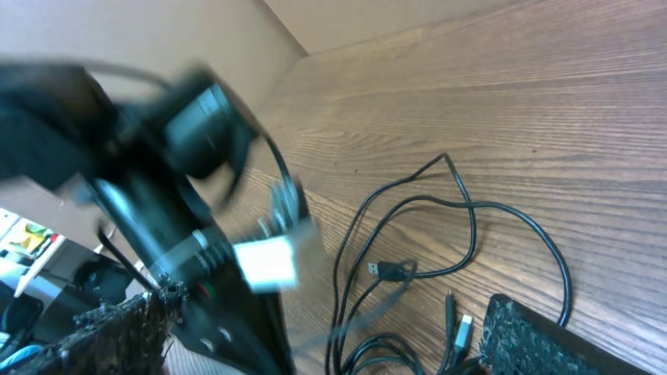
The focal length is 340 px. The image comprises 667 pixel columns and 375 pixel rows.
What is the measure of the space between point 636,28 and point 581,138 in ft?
0.451

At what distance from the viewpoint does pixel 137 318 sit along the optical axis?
0.250 ft

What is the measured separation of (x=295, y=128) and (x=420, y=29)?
31.8 centimetres

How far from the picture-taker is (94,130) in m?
0.207

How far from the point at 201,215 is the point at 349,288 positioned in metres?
0.205

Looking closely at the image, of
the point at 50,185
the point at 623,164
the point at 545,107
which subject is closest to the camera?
the point at 50,185

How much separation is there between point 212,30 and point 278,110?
11.30 inches

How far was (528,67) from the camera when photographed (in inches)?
15.61

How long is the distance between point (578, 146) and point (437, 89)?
22.5 cm

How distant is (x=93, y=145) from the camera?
202 millimetres

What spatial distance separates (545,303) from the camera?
250 millimetres

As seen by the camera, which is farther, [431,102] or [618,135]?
[431,102]

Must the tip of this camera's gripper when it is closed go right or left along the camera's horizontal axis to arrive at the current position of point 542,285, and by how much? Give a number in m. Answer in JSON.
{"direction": "right", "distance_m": 0.163}

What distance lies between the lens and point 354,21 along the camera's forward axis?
740 mm

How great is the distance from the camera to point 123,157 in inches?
9.00

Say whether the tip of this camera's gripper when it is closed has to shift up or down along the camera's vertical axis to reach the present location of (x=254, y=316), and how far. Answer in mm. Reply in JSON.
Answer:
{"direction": "down", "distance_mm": 51}

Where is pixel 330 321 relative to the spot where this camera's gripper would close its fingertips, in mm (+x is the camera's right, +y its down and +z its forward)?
(0, 115, 279)

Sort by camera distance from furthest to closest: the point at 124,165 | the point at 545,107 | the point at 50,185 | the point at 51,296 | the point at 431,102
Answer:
the point at 51,296
the point at 431,102
the point at 545,107
the point at 124,165
the point at 50,185

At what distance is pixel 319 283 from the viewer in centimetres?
42.0

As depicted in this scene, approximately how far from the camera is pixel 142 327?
78mm

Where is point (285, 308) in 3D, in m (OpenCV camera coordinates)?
(-0.059, 0.158, 0.434)

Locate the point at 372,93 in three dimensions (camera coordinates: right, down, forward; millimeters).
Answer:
(75, -167, 606)

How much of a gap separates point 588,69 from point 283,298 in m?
0.434

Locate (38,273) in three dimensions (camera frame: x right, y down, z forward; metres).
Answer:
(-2.884, 0.861, 3.302)

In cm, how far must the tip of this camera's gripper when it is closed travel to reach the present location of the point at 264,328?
15.0

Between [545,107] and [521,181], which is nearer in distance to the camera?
[521,181]
